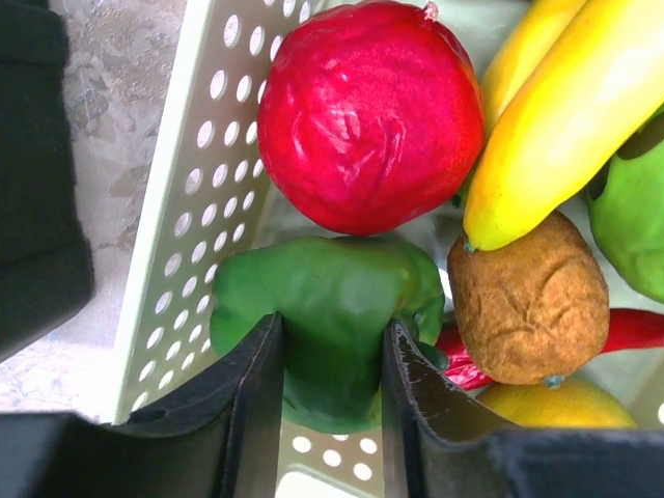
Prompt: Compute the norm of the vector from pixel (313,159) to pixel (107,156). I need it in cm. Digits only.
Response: 14.3

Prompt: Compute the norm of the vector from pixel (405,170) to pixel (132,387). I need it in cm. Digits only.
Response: 11.8

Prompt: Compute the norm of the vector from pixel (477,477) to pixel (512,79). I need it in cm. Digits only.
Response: 13.3

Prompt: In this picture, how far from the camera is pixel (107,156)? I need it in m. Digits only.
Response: 0.224

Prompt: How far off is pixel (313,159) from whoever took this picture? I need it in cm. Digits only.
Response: 12.7

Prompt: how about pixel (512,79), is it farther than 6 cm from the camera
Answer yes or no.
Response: yes

